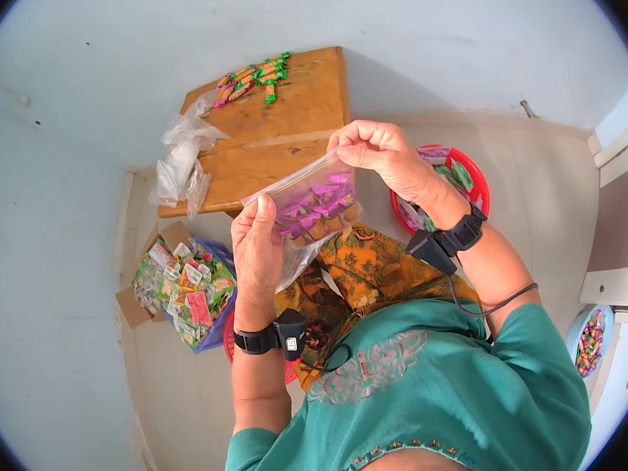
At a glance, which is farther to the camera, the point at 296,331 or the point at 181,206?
the point at 181,206

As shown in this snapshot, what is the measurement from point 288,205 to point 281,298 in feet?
0.80

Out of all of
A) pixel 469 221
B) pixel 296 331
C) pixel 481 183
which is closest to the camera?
pixel 469 221

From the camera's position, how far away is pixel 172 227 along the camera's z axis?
103.0 cm

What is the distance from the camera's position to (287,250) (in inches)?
18.91

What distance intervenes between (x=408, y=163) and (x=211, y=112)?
25.81 inches

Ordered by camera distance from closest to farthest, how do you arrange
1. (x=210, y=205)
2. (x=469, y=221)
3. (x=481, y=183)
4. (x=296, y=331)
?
(x=469, y=221) → (x=296, y=331) → (x=210, y=205) → (x=481, y=183)

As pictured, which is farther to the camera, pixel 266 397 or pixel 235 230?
pixel 266 397

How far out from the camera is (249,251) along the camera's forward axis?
0.837 ft

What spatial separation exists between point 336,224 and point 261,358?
0.22 metres

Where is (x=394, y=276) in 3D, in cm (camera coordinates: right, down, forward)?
(15.0, 7.6, 42.9)

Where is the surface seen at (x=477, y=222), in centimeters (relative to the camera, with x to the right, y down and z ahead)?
(19.8, -1.4, 24.2)

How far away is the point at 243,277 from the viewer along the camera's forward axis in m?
0.27

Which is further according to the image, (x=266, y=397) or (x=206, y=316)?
(x=206, y=316)

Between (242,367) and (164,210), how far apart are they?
54.1 centimetres

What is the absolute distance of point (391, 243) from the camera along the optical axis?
459mm

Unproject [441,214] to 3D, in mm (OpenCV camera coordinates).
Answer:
(154, -25, 261)

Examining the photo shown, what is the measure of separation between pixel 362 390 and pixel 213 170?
602 millimetres

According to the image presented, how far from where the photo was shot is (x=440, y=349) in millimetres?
236

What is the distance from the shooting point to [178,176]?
579 millimetres

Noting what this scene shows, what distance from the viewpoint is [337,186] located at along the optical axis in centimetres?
29.1

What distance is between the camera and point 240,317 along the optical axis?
28.8cm

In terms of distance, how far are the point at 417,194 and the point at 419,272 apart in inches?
8.42
